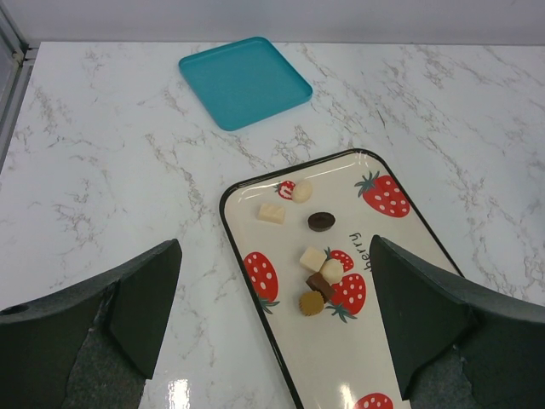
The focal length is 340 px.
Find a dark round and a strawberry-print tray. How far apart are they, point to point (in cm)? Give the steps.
Dark round: at (320, 221), depth ≈ 44.7 cm
Strawberry-print tray: at (332, 353), depth ≈ 38.3 cm
Difference in the image plane ≈ 14.8 cm
Depth difference = 44.7 − 38.3 = 6.4 cm
Total distance = √(difference in the image plane² + depth difference²) = √(14.8² + 6.4²) = 16.1 cm
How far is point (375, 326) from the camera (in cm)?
40.4
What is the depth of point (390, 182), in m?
0.504
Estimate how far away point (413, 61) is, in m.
0.678
